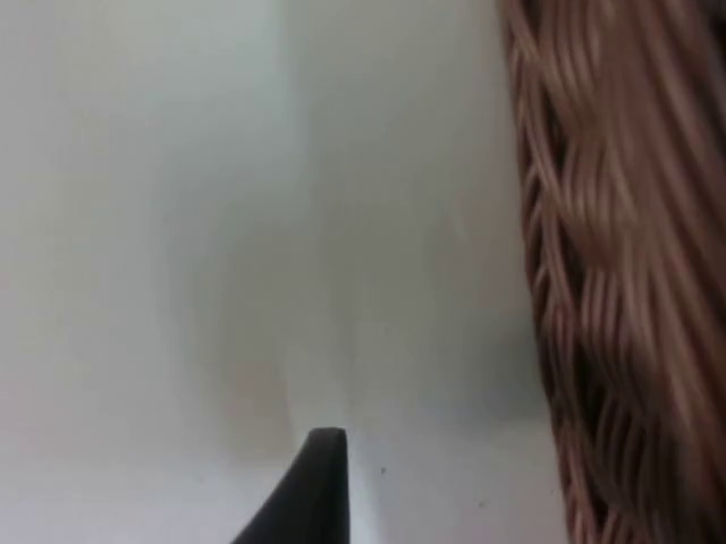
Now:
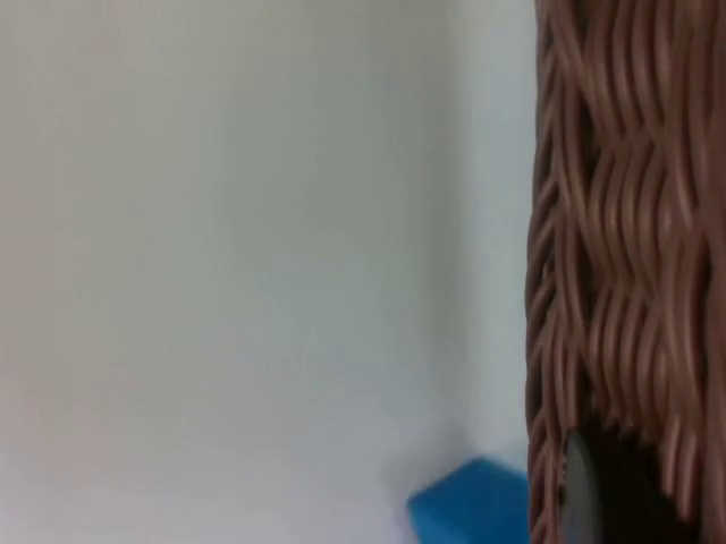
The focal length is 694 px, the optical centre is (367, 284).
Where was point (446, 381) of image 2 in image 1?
out of view
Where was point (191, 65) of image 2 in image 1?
out of view
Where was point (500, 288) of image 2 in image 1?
out of view
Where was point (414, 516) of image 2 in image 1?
out of view
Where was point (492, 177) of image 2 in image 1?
out of view
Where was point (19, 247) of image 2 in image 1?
out of view
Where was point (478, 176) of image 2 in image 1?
out of view
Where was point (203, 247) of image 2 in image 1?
out of view
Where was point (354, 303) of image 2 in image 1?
out of view
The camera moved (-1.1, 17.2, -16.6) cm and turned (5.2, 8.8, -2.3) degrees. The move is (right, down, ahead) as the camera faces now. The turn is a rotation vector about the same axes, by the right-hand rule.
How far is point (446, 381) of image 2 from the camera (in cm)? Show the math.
In image 1: out of view, so can't triangulate
Depth by eye ≈ 34.1 cm
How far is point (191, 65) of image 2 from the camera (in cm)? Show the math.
In image 1: out of view, so can't triangulate
Depth by eye ≈ 27.6 cm
